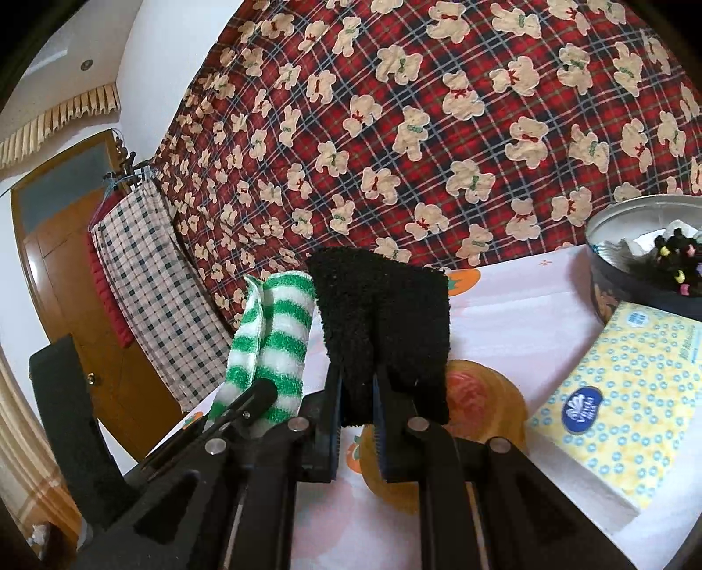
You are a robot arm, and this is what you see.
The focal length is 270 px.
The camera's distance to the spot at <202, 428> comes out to 152 millimetres.
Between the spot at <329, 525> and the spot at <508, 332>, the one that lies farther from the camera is the spot at <508, 332>.
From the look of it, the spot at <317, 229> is 545 millimetres from the camera.
